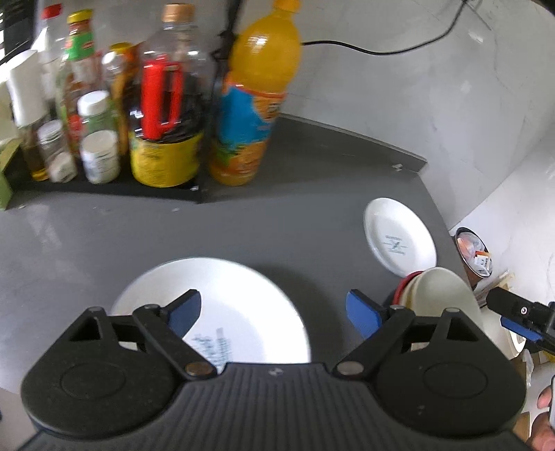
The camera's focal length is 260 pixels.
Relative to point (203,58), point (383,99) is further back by 242 millimeters.
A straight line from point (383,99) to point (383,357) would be 567 millimeters long.
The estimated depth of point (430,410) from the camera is 39 millimeters.
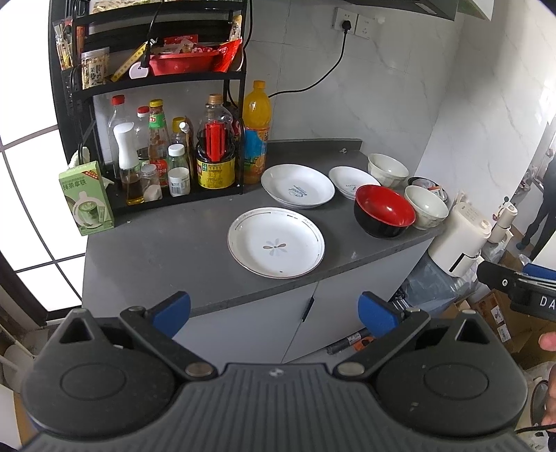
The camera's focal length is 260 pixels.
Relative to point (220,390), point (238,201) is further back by 621 millimeters.
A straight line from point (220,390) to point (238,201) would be 638 millimeters long.
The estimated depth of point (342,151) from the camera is 1001 millimeters.
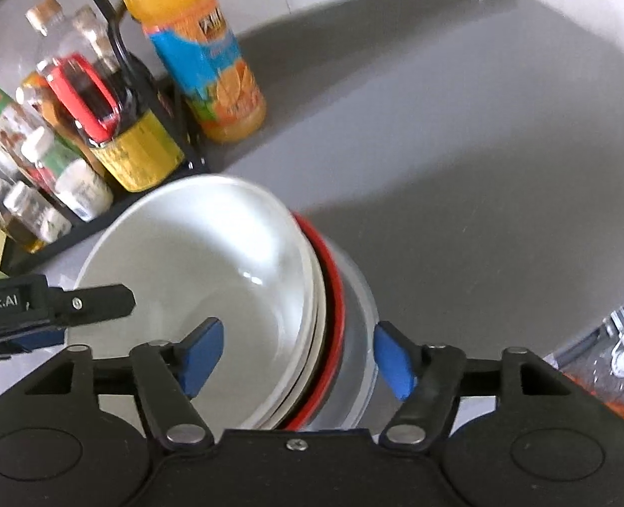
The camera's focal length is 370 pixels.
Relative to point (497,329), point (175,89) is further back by 114 millimeters.
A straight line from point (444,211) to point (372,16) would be 361 millimeters long.
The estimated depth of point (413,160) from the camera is 342 millimeters.
